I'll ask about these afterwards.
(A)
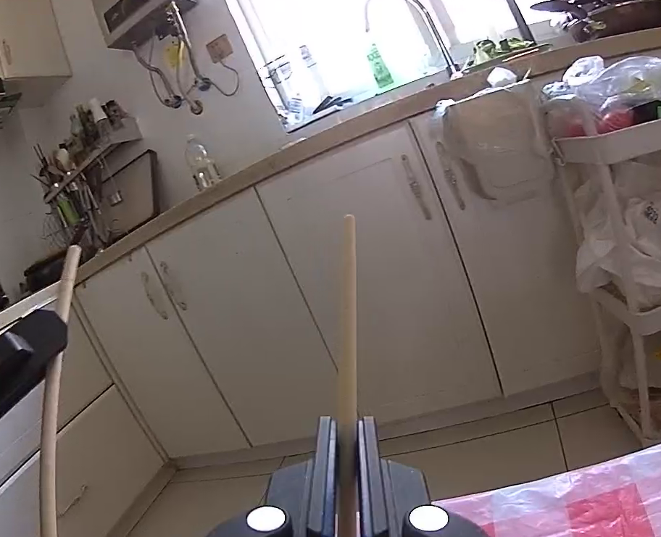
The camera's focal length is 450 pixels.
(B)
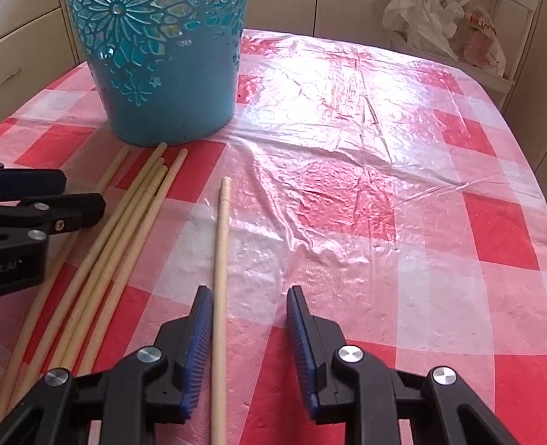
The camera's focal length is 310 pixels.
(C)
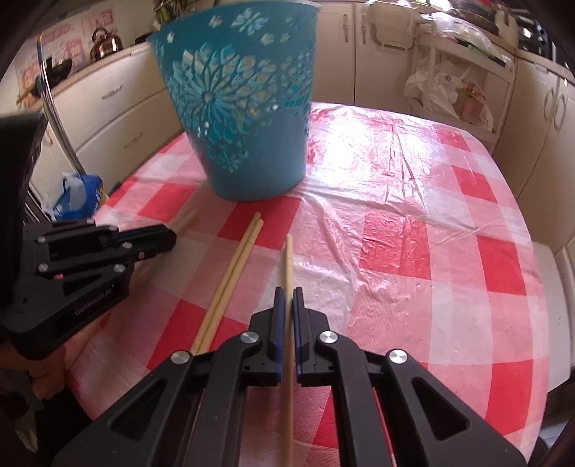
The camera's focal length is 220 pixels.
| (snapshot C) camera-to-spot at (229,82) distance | 0.1 m |
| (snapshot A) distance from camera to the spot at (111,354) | 1.3 m |
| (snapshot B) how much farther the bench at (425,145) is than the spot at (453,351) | 0.1 m |
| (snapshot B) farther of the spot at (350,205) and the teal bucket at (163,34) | The spot at (350,205) |
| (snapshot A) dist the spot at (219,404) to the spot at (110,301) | 0.5 m |
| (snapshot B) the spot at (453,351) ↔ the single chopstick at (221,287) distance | 0.1 m |
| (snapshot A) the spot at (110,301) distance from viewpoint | 1.2 m |
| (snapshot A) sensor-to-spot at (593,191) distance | 0.7 m |
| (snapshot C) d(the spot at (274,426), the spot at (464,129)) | 0.9 m |
